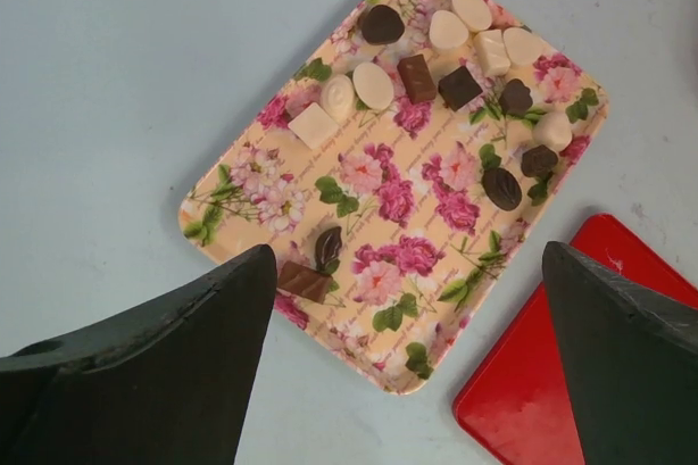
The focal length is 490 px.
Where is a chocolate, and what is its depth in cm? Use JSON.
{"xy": [412, 67], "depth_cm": 38.0}
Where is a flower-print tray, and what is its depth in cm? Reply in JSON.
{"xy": [384, 185], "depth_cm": 37.4}
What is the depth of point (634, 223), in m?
0.405
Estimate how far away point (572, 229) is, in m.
0.396
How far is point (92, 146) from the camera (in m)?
0.350
